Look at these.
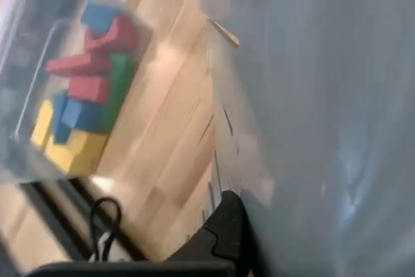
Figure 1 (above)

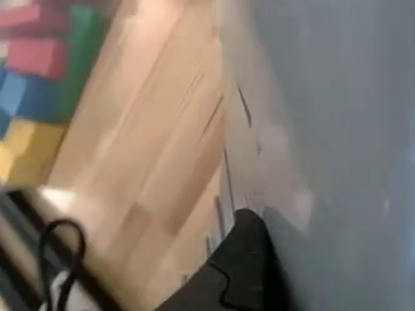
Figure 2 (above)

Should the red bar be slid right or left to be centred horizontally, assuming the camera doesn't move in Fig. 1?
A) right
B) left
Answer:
A
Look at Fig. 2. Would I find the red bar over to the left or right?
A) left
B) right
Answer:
A
